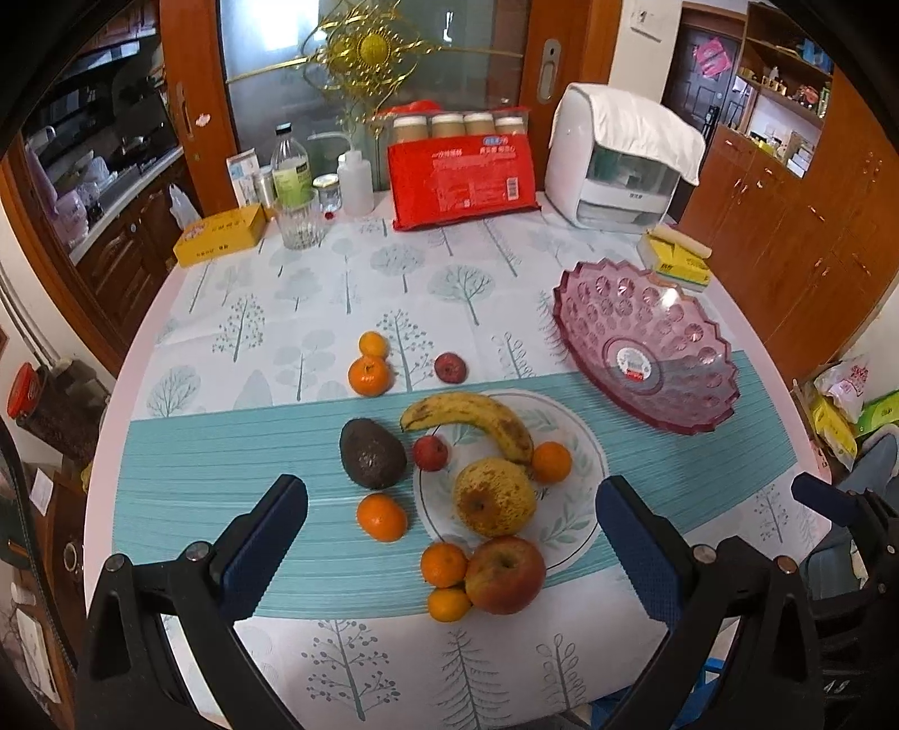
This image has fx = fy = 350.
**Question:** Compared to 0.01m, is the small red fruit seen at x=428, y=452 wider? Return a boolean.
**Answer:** true

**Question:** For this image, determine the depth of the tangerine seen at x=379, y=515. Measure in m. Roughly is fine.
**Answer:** 0.26m

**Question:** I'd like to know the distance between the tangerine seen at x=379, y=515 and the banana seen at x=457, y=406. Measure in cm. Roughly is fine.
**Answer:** 13cm

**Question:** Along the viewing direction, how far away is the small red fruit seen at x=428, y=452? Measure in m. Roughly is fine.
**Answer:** 0.31m

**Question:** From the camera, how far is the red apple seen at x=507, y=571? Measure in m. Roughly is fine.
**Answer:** 0.23m

